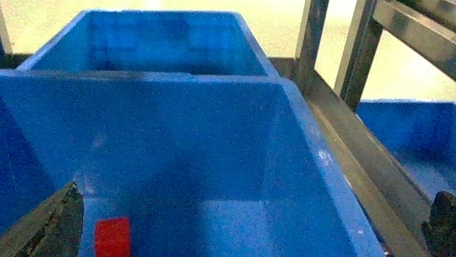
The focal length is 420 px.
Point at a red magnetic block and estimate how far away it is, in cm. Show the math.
Pixel: (111, 233)
Opposite edges: (95, 243), (130, 243)
Apparent size = 130 − 95 = 35 px
True size ≈ 3.5 cm
Depth = focal length × true size ÷ apparent size = 420 × 3.5 ÷ 35 = 42.0 cm
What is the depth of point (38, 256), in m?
0.08
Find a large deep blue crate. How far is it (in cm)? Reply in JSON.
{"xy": [257, 251], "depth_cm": 46.9}
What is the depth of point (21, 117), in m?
0.48
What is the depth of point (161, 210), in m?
0.52
